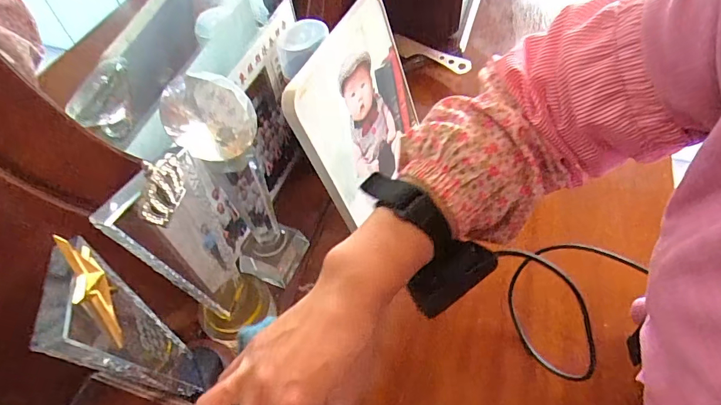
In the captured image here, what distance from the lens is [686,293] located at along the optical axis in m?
0.236

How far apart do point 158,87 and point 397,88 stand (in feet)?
1.019

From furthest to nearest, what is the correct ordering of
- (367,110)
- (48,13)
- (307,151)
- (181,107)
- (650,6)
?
(48,13)
(367,110)
(307,151)
(181,107)
(650,6)

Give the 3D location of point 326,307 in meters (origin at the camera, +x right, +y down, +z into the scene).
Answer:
(-0.023, 0.069, 0.293)

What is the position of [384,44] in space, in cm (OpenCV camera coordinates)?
(2.9, -18.9, 53.4)

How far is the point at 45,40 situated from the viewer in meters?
2.220

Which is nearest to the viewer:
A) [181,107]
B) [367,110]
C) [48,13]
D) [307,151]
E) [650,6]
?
[650,6]

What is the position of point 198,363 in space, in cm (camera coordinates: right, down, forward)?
(-15.4, 15.3, 42.5)

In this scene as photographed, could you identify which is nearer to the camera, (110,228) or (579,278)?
(110,228)

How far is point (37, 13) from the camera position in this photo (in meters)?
2.073

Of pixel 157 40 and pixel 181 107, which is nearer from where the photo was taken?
pixel 181 107

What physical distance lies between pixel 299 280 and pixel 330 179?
150 mm

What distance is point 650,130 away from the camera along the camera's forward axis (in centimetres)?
27.5

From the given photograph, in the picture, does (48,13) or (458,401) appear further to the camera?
(48,13)

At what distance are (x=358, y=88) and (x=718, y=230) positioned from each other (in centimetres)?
35.7

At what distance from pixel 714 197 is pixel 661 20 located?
0.337 ft

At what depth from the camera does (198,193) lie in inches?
14.90

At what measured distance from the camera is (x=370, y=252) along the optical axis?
0.303 metres

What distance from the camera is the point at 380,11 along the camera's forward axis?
1.666ft

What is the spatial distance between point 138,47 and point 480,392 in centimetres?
54.5

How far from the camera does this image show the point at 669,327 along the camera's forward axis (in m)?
0.255

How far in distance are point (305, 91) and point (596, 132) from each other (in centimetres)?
24.4

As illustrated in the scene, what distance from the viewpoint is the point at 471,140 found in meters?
0.316
